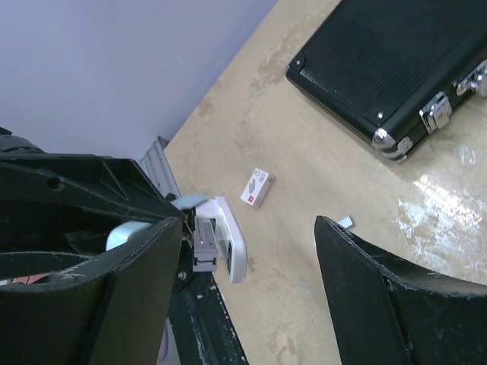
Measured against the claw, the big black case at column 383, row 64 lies right.
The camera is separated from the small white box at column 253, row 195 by 17.5in.
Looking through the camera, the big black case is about 12.5in away.
